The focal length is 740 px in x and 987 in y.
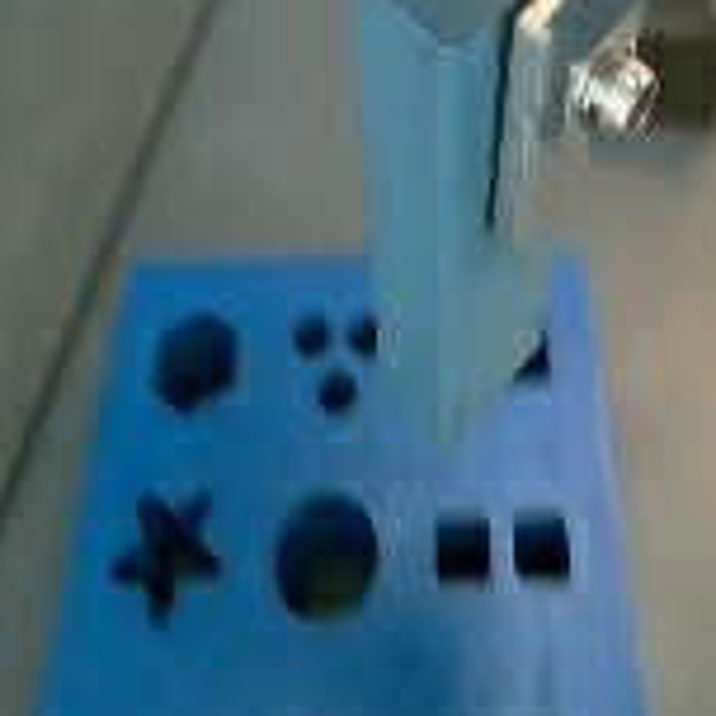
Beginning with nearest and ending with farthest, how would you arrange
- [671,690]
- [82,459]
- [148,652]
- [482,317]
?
[482,317]
[148,652]
[671,690]
[82,459]

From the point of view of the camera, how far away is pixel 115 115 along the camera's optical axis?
0.471 m

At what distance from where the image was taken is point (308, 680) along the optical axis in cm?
28.7

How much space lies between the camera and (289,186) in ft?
1.516

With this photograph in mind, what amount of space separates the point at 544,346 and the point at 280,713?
167mm

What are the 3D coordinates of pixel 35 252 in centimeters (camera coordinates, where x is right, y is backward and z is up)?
(-17.6, -41.7, 4.4)

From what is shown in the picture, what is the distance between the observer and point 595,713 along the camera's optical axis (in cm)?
27.3

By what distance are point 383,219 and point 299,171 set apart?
321mm

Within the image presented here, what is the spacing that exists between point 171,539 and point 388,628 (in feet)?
0.316

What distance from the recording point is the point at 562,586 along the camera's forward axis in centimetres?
29.3

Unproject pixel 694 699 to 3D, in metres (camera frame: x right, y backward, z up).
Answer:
(0.148, -0.317, -0.113)

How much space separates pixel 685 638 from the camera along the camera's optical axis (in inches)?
12.91

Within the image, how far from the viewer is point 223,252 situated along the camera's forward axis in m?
0.444

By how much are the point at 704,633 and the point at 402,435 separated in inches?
6.06

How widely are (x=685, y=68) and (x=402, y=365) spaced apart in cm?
33.7

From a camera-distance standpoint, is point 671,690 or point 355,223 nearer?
point 671,690

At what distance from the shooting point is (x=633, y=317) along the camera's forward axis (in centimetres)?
40.1

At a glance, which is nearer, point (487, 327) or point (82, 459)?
point (487, 327)

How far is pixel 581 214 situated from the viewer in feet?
1.425

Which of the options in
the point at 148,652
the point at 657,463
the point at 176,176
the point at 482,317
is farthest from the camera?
the point at 176,176

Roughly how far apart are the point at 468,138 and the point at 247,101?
0.392 metres

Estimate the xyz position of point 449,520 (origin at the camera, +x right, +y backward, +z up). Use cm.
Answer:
(3.9, -31.1, -5.1)

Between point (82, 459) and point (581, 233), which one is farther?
point (581, 233)
